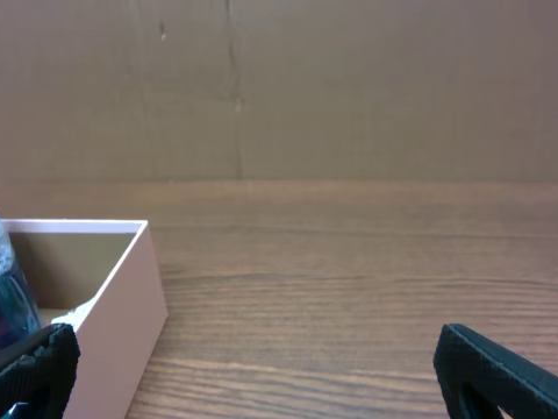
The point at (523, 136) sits 57.3 centimeters from the camera.
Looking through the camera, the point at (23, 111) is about 59.4 centimeters away.
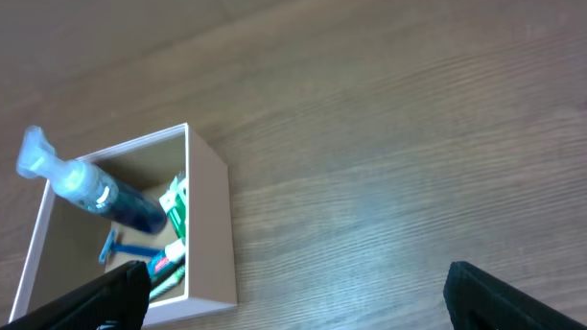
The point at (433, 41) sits 44.5 centimeters from the camera.
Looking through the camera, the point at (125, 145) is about 36.0 centimeters away.
